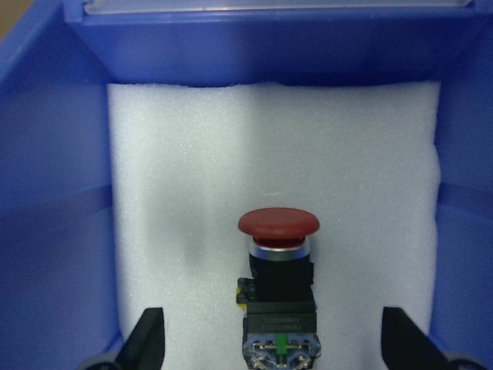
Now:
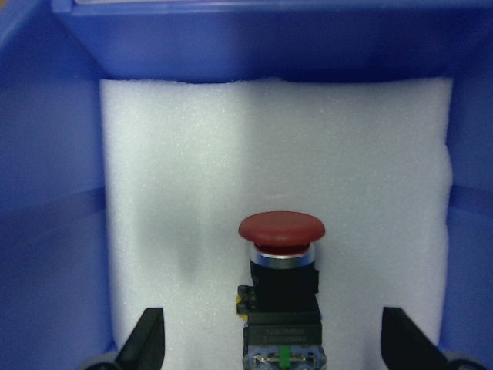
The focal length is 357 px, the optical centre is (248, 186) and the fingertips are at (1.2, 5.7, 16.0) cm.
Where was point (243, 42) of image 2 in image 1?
[242, 49]
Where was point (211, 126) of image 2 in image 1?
[212, 127]
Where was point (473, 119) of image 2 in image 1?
[458, 121]
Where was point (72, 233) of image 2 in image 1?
[78, 229]
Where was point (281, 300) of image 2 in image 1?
[278, 290]
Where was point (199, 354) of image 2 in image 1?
[201, 343]
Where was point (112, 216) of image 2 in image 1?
[118, 212]
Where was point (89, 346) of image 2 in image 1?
[96, 336]
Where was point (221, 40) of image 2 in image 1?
[222, 47]
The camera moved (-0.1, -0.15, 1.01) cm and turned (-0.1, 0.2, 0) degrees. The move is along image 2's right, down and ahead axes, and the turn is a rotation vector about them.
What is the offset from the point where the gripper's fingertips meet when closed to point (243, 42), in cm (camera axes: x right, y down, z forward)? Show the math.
Match in image 1: (242, 49)
Lens distortion: small
Corrected for the turn = (242, 49) rotated by (0.1, -0.2, 0) degrees = (241, 48)
Disparity in y = 48 − 42 = 6 px, too small to triangulate
Depth by eye ≈ 15.3 cm
Right of the camera = (x − centre x) × depth / focal length = (243 − 248) × 15.3 / 357 = -0.2 cm
Down from the camera = (y − centre y) × depth / focal length = (42 − 186) × 15.3 / 357 = -6.2 cm
Offset = (right, down, depth) − fingertips = (-0.2, -6.2, 15.3) − (1.2, 5.7, 16.0) = (-1.4, -11.9, -0.7) cm
Between the fingers? no
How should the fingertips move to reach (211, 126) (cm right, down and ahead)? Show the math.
Match in image 1: (212, 127)
Lens distortion: small
Corrected for the turn = (212, 127) rotated by (0.1, -0.2, 0) degrees = (211, 126)
Disparity in x = 211 − 211 = 0 px, too small to triangulate
Depth by eye ≈ 17.6 cm
Right of the camera = (x − centre x) × depth / focal length = (211 − 248) × 17.6 / 357 = -1.8 cm
Down from the camera = (y − centre y) × depth / focal length = (126 − 186) × 17.6 / 357 = -3.0 cm
Offset = (right, down, depth) − fingertips = (-1.8, -3.0, 17.6) − (1.2, 5.7, 16.0) = (-3.0, -8.7, 1.6) cm
Between the fingers? no
